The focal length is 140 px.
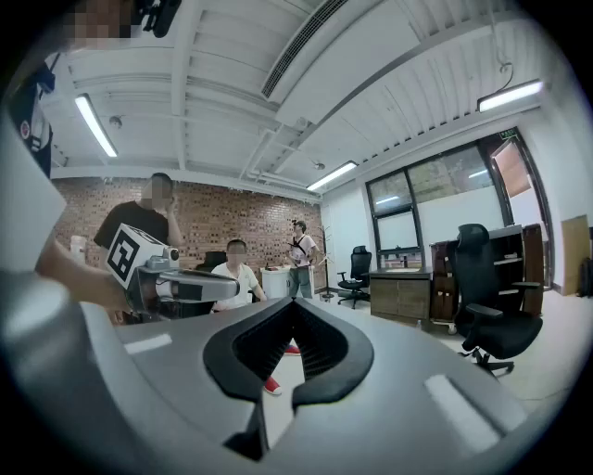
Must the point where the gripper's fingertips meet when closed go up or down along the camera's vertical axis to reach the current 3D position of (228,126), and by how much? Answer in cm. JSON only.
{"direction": "up", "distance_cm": 142.1}

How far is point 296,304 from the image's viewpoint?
9.9cm

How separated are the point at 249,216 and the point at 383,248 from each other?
292.5cm

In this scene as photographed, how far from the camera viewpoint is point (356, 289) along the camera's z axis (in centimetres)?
242.5

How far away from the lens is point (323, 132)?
1.917 meters

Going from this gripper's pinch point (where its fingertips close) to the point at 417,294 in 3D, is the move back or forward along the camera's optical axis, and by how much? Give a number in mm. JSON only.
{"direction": "forward", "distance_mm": 1096}

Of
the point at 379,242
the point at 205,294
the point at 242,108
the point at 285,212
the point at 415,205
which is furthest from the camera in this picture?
the point at 285,212

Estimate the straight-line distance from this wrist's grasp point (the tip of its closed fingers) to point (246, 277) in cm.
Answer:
140.6

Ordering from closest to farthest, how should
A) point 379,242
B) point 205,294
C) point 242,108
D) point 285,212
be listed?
point 205,294 → point 242,108 → point 379,242 → point 285,212

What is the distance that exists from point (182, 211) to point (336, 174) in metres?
2.851

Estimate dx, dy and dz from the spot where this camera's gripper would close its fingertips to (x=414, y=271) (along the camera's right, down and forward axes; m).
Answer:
(1.385, 0.400, 1.207)

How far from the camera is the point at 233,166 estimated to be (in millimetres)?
2539

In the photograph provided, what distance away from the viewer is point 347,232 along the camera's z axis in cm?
318.2

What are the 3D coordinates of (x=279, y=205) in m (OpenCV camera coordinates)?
(-0.402, -0.640, 3.261)

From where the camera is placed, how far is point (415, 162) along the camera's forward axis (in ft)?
7.082

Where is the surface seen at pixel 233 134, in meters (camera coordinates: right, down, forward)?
(-0.964, -1.500, 1.768)

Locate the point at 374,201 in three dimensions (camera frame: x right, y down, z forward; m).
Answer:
(1.813, -0.710, 2.950)

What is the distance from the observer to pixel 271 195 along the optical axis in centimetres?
317.6

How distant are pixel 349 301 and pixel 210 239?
289.3 centimetres

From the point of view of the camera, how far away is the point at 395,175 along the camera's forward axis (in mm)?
2541

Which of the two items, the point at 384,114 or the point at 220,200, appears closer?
the point at 384,114

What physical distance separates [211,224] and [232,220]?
1.286 ft

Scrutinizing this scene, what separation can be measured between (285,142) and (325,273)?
117.32 inches

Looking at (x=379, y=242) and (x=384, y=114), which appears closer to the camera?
(x=384, y=114)

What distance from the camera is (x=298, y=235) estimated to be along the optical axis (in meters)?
2.640

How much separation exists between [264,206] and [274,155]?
3.621 feet

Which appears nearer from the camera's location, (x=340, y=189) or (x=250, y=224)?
(x=250, y=224)
